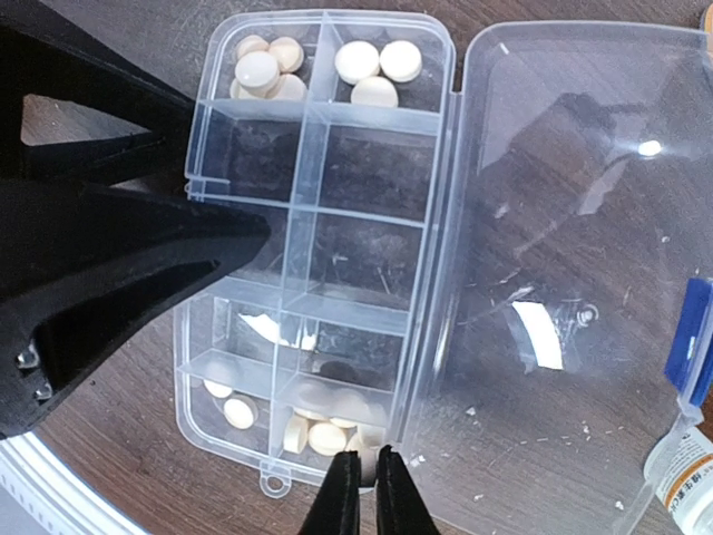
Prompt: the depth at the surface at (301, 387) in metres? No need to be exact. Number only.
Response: 0.11

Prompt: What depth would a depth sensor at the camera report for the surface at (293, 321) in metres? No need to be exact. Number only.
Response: 0.11

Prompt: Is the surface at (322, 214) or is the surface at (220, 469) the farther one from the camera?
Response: surface at (220, 469)

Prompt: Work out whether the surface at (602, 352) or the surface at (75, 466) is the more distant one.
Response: surface at (75, 466)

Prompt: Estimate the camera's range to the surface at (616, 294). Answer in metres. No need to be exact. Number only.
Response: 0.11

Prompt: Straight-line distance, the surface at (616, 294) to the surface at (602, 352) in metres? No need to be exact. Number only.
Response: 0.02

